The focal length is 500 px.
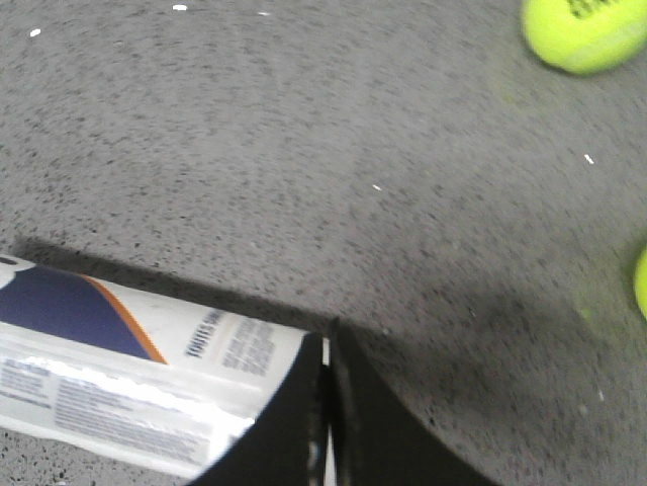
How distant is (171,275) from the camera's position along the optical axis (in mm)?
280

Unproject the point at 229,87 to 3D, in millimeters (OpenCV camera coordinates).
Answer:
(-55, -87, 302)

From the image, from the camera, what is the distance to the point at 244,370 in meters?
0.199

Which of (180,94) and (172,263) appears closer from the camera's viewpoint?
(172,263)

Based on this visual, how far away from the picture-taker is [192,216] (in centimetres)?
28.7

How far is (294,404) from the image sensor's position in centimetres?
8.2

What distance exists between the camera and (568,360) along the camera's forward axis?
27.1 cm

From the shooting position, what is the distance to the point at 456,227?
286 mm

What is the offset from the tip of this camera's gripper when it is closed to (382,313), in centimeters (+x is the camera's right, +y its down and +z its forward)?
(3.2, 1.3, 15.9)

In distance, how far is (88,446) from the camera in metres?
0.209

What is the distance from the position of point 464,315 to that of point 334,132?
0.129 m

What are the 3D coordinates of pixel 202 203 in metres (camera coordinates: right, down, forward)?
(-0.068, -0.016, 0.288)

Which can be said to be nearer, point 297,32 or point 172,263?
point 172,263

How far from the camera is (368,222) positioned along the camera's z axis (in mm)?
286

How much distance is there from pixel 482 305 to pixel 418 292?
0.036m

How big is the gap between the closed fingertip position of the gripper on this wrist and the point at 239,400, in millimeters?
94

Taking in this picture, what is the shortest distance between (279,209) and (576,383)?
7.37 inches

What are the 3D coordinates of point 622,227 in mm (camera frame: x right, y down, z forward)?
(172, -2, 286)

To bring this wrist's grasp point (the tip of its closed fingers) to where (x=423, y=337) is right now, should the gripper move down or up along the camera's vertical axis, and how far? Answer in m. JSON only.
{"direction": "down", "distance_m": 0.026}

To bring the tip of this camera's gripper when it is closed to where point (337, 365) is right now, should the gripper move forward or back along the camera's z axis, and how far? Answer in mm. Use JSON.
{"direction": "back", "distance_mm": 21}

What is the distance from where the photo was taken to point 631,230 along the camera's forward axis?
28.5cm

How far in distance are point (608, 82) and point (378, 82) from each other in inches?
5.47

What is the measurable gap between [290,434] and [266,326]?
5.70 inches

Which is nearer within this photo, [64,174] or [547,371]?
[547,371]

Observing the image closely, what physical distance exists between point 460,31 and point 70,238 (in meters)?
0.262
